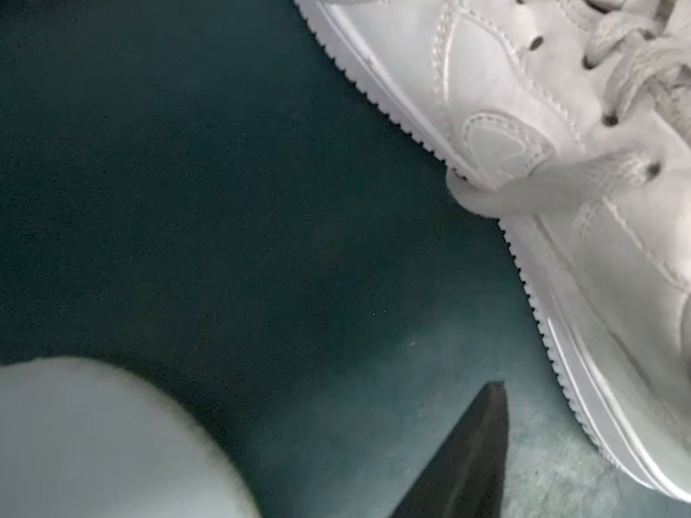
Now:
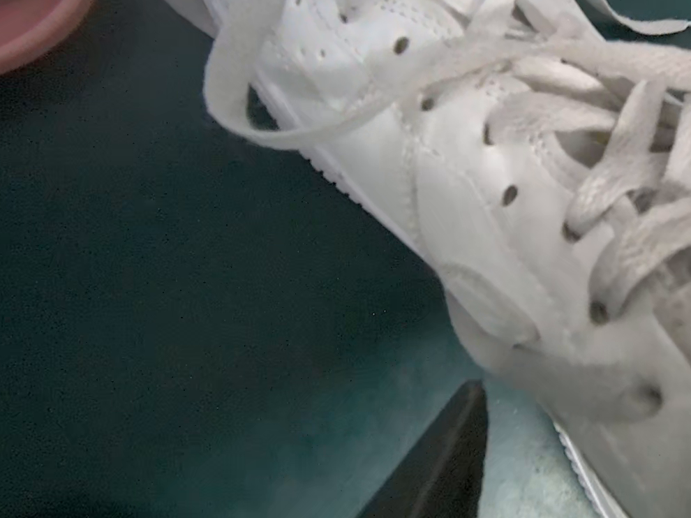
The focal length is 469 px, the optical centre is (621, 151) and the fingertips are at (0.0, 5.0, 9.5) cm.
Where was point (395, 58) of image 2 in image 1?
out of view
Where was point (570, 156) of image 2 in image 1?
[590, 7]
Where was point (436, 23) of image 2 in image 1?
out of view
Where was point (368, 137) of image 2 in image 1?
[408, 6]
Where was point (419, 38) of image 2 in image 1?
out of view
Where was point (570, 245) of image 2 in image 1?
[587, 71]
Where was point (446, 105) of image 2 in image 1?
out of view
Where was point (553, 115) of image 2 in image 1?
out of view
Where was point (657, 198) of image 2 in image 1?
[660, 36]
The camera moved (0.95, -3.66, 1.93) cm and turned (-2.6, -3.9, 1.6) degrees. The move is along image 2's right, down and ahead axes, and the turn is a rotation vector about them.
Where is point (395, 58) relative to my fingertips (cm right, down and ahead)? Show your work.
Match in image 1: out of view, so can't triangulate
Depth ≈ 9.5 cm
Right of the camera = (x - centre x) * depth / focal length = (395 - 621) * 9.5 / 469 = -4.6 cm
Down from the camera = (y - centre y) * depth / focal length = (58 - 151) * 9.5 / 469 = -1.9 cm
Offset = (right, down, depth) - fingertips = (-4.6, -1.9, 9.5) - (0.0, 5.0, 9.5) = (-4.6, -6.9, 0.0) cm
Between the fingers? no
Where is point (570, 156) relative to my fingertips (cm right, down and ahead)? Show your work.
Match in image 1: (590, 7)
Lens distortion: small
Corrected for the turn = (590, 7) rotated by (2.6, 3.9, -1.6) degrees = (617, -16)
Shift in y = -16 - 156 = -172 px
Pixels from centre = -16 - 151 = -167 px
Depth = (focal length * move down - pixels from centre * move ahead) / shift = (469 * (-3.66) - (-167) * 1.93) / (-172) = (-1716.54 - (-322.31)) / (-172) = -1394.23 / (-172) = 8.1 cm
Right of the camera = (x - centre x) * depth / focal length = (570 - 621) * 8.1 / 469 = -0.9 cm
Down from the camera = (y - centre y) * depth / focal length = (156 - 151) * 8.1 / 469 = 0.1 cm
Offset = (right, down, depth) - fingertips = (-0.9, 0.1, 8.1) - (0.0, 5.0, 9.5) = (-0.9, -4.9, -1.4) cm
Between the fingers? no
